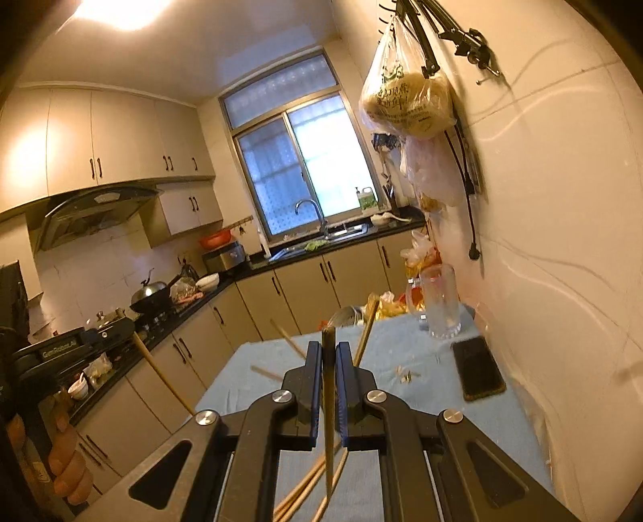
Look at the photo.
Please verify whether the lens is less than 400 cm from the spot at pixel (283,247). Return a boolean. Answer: true
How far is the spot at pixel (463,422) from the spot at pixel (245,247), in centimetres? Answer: About 238.5 cm.
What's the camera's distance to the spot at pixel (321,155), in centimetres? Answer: It's about 198.7 cm away.
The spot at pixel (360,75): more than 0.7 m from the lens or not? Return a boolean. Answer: true
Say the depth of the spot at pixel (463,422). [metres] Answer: Close to 0.060 m.
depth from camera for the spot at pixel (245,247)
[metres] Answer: Roughly 2.266 m from the viewpoint.
